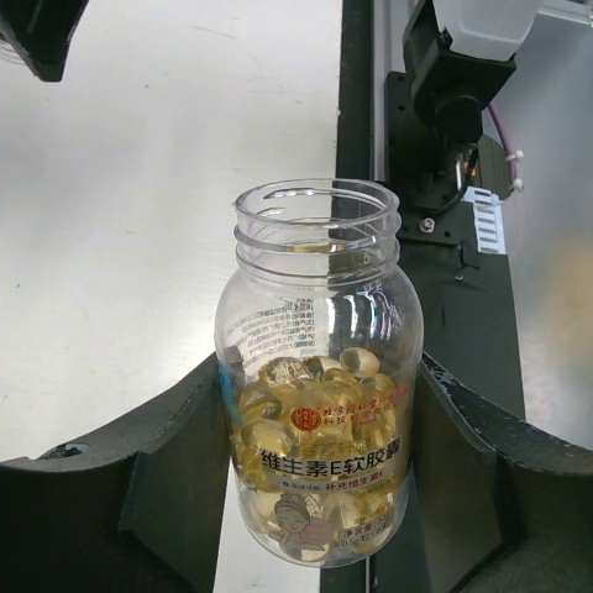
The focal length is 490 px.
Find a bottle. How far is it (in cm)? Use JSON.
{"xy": [319, 332], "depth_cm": 10.6}
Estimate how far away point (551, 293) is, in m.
0.451
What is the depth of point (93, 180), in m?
0.398
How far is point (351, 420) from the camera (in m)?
0.110
